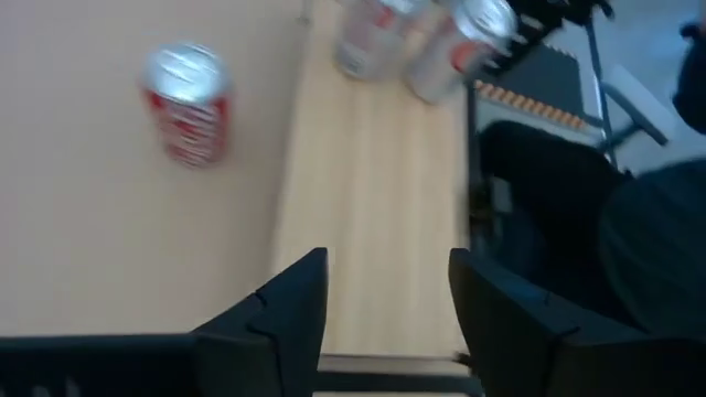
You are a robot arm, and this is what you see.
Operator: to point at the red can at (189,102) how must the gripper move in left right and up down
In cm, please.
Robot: 13.6 to the left / 3.6 up
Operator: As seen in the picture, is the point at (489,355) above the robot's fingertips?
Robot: no
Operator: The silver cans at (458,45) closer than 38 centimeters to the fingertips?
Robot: yes
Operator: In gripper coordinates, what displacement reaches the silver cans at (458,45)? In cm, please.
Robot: 8.8 to the right / 8.1 up / 28.0 forward
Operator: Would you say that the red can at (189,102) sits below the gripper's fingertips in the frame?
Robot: no
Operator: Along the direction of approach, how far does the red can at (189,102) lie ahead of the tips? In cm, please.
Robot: 17.8
